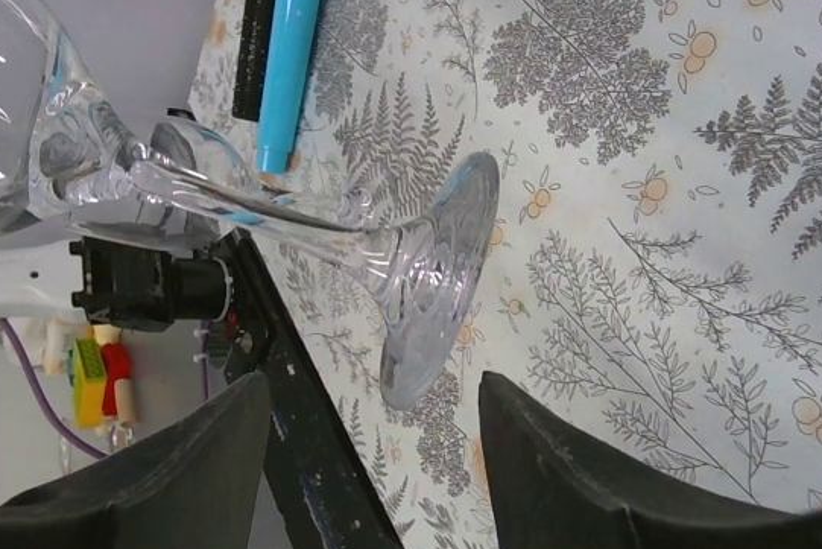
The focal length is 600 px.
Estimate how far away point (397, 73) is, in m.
0.404
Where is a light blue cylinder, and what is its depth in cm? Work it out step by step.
Position in the image: (289, 58)
Edges: (269, 48), (309, 56)
Size in pixels = sqrt((309 - 269)^2 + (56 - 48)^2) = 41 px
Real size ≈ 3.3 cm
Distance from the camera = focal length * real size / size in pixels = 600 * 3.3 / 41 = 48.3 cm
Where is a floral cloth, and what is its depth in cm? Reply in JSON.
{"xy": [660, 88], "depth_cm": 25.7}
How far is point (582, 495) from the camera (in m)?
0.075
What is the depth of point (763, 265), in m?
0.224
